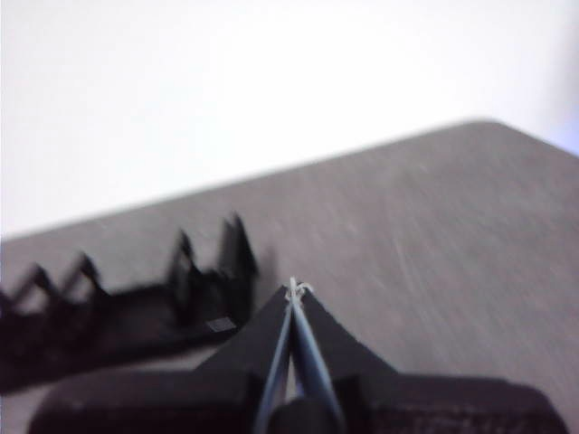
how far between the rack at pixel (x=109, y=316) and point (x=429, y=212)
~405 millimeters.
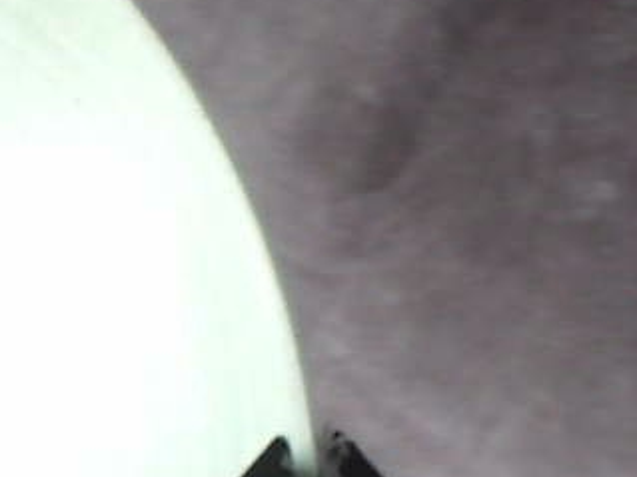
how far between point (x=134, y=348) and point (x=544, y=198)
~196 millimeters.
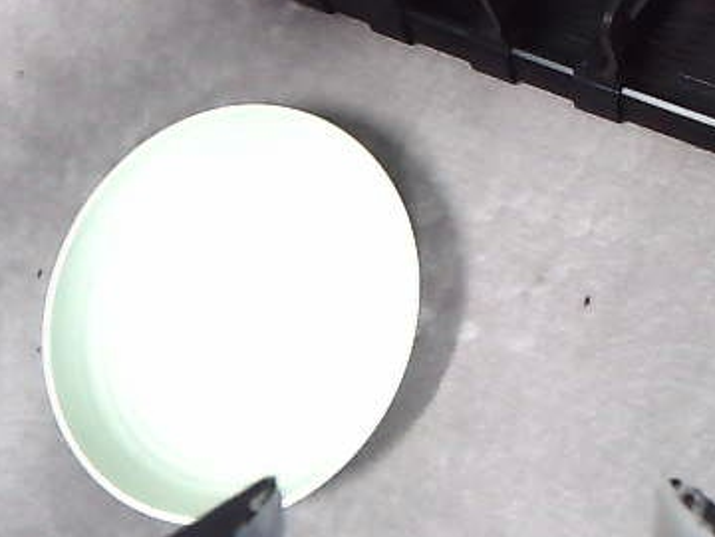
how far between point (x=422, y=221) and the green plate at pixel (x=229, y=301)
~106 millimeters.
